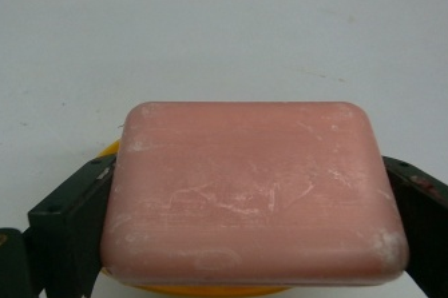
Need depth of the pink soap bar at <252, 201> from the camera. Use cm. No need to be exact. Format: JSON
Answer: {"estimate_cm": 7}
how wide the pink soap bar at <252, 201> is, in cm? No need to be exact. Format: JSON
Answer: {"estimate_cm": 5}
